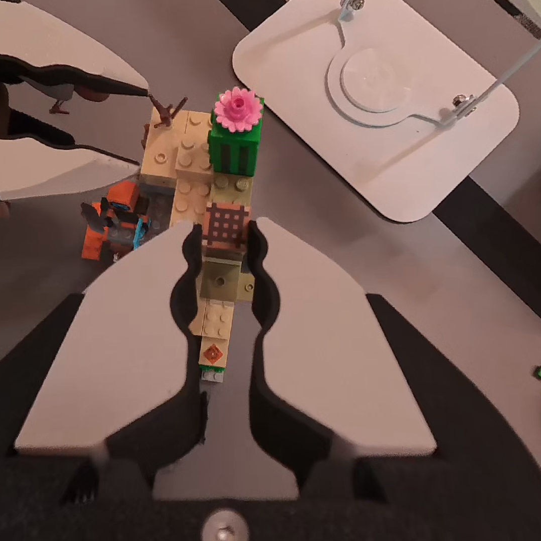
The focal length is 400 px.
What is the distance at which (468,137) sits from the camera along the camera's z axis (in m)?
0.369

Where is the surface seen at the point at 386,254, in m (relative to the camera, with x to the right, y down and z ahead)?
(0.093, -0.015, 0.349)

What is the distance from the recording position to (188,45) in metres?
0.358

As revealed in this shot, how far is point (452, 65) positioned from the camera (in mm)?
377

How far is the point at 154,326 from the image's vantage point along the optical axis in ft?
0.275

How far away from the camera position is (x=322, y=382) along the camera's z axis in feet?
0.250

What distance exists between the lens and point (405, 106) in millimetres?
363

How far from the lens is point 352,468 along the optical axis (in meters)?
0.065

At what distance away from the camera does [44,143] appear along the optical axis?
0.147 m

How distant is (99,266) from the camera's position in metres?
0.320

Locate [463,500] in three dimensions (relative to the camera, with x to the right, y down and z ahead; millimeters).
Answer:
(26, 32, 62)
